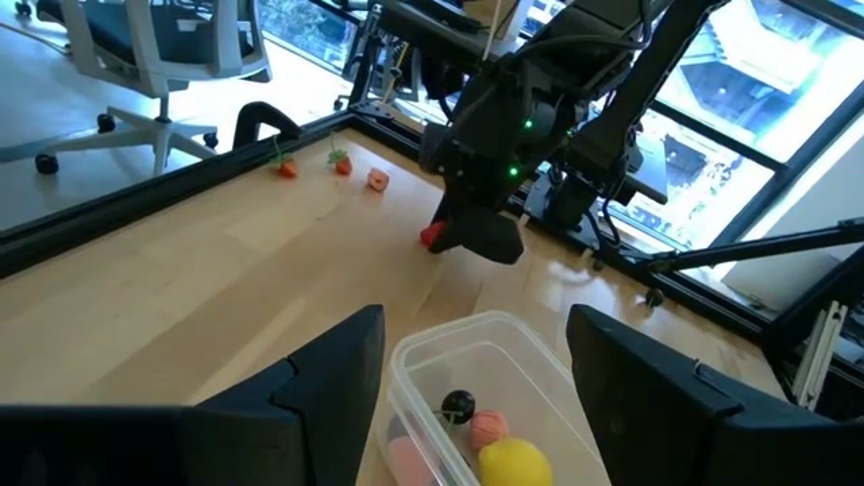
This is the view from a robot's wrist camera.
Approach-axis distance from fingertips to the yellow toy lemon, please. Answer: 4.8 in
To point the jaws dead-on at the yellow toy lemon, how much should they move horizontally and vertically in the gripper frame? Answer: 1.6 in to the right, then 6.9 in down
